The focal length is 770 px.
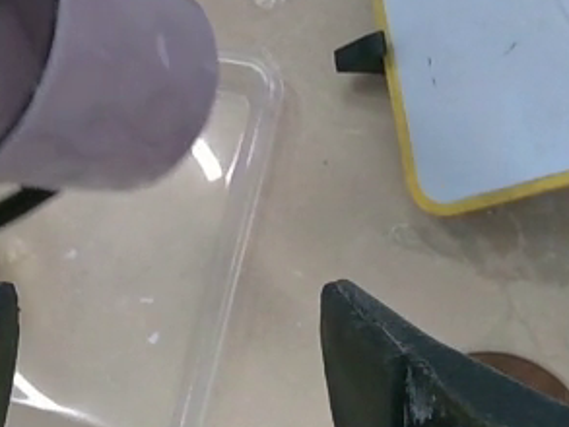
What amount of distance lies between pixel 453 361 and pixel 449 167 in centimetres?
28.9

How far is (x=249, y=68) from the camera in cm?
44.8

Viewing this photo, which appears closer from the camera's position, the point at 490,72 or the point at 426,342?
the point at 426,342

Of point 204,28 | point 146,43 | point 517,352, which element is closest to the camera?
point 146,43

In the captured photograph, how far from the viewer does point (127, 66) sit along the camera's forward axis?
222 millimetres

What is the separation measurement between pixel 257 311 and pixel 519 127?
162 millimetres

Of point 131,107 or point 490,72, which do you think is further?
point 490,72

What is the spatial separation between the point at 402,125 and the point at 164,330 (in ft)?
0.56

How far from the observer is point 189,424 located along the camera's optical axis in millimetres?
412

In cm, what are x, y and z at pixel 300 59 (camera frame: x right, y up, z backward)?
(0.8, 8.9, -44.6)

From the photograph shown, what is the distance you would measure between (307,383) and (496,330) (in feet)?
0.32

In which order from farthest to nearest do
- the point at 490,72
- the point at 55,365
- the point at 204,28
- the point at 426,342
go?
the point at 55,365, the point at 490,72, the point at 204,28, the point at 426,342

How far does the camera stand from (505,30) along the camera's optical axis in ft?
1.22

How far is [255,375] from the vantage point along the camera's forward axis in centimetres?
41.3

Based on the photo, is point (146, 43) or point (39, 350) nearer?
point (146, 43)

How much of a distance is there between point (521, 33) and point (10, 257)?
0.30m

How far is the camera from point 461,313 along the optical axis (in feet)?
1.33

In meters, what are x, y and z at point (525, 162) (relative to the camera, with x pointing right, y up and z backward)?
(0.107, 0.023, -0.362)

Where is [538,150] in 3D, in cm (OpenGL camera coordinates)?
(11.2, 2.8, -35.8)

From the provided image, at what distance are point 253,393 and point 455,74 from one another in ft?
0.63

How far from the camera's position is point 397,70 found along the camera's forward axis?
1.339 feet

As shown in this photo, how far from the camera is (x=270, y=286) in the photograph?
1.384 ft

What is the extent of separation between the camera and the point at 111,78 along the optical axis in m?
0.22
